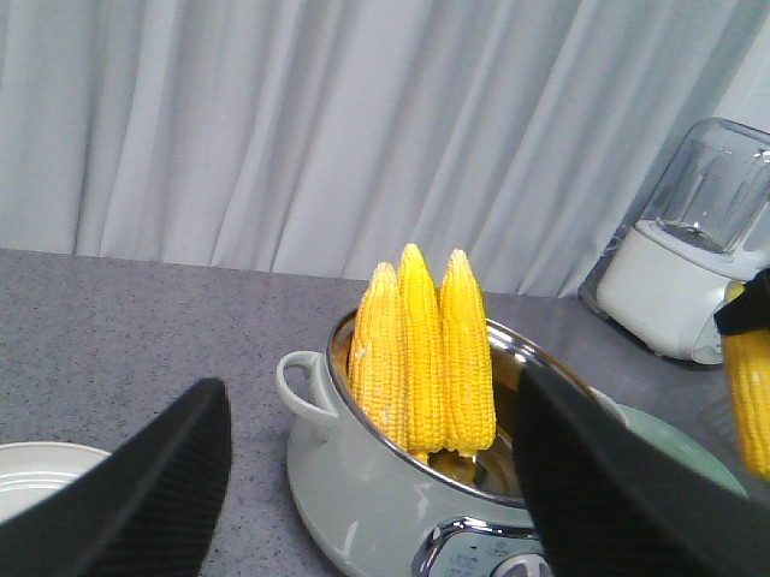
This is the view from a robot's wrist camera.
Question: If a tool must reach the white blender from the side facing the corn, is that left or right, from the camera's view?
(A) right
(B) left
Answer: (B) left

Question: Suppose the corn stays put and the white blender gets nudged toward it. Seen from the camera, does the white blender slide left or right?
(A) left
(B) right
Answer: (A) left

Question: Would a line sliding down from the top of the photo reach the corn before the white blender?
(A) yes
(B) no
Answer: (B) no

